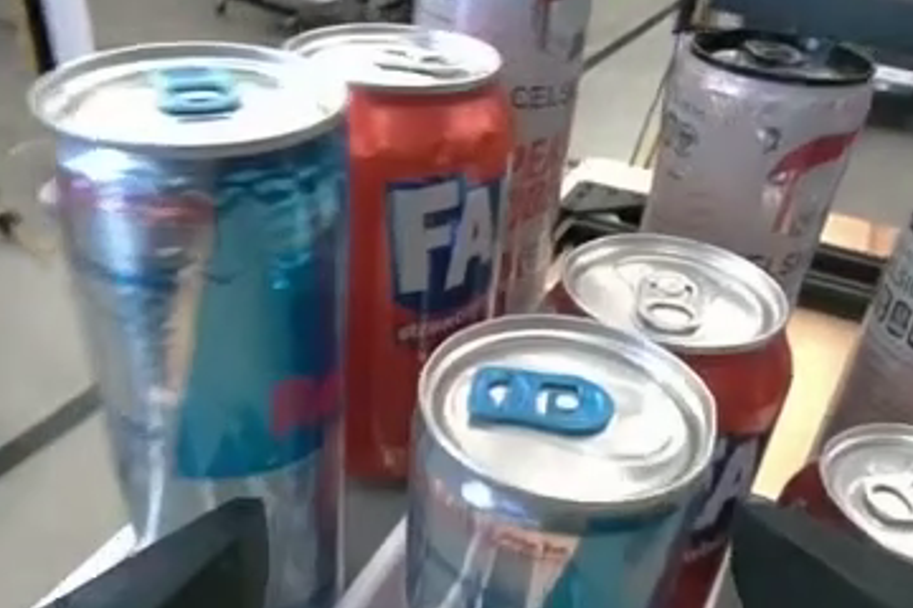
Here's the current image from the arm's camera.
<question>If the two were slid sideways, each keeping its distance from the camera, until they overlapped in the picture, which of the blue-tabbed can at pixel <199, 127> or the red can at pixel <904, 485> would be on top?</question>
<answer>the blue-tabbed can</answer>
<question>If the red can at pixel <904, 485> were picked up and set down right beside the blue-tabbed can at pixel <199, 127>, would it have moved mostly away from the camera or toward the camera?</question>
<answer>toward the camera</answer>
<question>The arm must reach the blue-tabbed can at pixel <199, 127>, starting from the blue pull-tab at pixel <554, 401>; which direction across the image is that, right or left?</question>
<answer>left</answer>
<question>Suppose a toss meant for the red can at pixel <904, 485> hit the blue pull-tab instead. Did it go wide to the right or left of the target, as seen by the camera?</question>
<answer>left</answer>
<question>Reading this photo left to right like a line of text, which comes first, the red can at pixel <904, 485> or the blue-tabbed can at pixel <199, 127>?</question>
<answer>the blue-tabbed can</answer>
